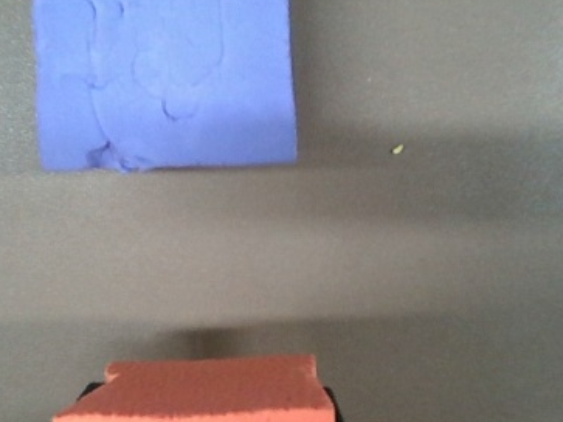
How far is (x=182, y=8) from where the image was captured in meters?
0.137

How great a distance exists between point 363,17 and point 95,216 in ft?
0.362

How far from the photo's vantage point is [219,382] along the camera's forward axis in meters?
0.145

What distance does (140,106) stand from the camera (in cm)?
13.9

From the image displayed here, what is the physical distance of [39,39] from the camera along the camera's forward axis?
13.5 centimetres

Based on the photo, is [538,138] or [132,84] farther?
[538,138]

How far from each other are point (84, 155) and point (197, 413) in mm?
64

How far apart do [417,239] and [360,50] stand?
0.216ft

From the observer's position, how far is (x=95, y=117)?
0.454ft

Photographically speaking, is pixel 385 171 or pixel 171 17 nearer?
pixel 171 17

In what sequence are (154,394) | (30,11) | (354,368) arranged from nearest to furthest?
(154,394)
(30,11)
(354,368)

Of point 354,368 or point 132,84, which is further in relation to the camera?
point 354,368

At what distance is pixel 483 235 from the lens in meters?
0.207

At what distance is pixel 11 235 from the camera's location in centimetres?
20.0

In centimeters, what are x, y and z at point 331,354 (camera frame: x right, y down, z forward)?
(1.7, 5.0, 21.0)

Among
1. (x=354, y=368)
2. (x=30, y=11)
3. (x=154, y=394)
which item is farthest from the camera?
(x=354, y=368)

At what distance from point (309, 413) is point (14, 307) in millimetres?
128

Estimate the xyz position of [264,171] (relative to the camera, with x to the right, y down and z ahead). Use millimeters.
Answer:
(-6, -13, 201)

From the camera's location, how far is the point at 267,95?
0.140 meters

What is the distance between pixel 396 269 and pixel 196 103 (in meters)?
0.100

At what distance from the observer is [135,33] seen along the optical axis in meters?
0.137

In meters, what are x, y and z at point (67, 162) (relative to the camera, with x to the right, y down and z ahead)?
(-0.051, -0.012, 0.139)

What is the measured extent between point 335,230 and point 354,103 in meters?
0.043
